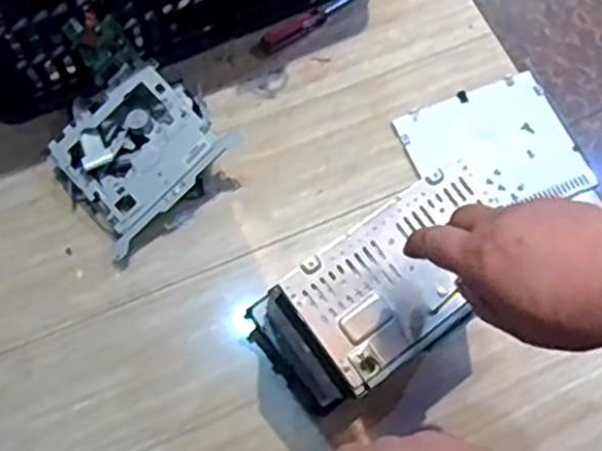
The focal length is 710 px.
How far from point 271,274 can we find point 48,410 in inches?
10.07

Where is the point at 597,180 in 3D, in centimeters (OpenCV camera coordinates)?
(32.8, -5.0, 79.2)

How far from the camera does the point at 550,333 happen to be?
37.7 centimetres

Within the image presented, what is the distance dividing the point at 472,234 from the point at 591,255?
0.206 ft

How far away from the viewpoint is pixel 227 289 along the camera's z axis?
29.21 inches

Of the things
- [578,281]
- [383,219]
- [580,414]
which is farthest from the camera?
[580,414]

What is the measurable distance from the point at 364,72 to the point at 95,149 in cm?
31.8

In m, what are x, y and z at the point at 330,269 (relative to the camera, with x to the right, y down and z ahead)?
(0.022, 0.033, 0.534)

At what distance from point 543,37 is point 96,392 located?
0.646 meters

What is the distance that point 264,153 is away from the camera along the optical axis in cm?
80.0

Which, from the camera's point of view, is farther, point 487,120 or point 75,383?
point 487,120

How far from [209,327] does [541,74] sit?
18.95 inches

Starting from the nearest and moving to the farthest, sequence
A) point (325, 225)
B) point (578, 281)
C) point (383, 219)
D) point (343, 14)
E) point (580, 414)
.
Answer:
1. point (578, 281)
2. point (383, 219)
3. point (580, 414)
4. point (325, 225)
5. point (343, 14)

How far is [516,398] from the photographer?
27.30 inches

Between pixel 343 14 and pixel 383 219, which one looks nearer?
pixel 383 219

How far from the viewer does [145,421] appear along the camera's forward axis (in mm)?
693

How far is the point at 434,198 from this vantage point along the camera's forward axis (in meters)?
0.554

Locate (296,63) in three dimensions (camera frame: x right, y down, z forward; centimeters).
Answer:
(-0.5, -19.0, 83.8)

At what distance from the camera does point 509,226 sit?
391 millimetres

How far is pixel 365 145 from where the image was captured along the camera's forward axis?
800 mm

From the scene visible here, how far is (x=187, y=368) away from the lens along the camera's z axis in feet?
2.332

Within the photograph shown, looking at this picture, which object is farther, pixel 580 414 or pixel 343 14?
pixel 343 14

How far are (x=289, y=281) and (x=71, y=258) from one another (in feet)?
1.054
